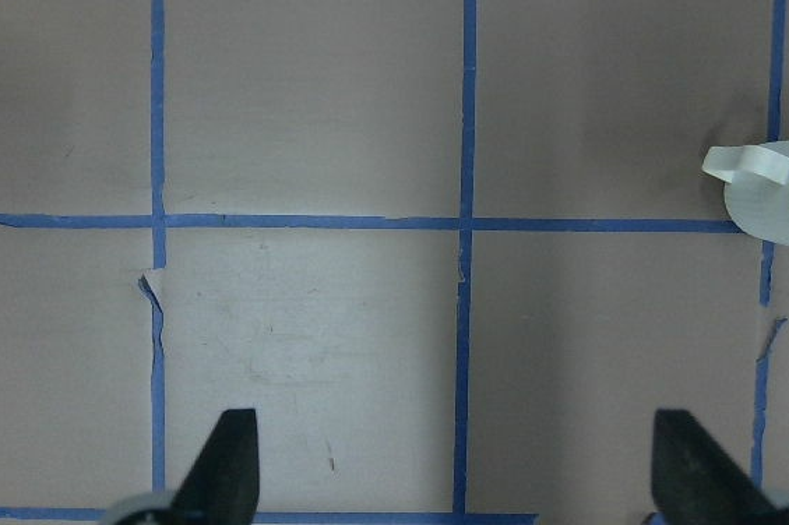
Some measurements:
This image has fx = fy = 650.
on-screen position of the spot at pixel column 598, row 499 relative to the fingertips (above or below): below
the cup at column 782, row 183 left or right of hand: right
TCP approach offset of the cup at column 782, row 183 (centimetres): 26.8
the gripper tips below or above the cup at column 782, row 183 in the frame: below
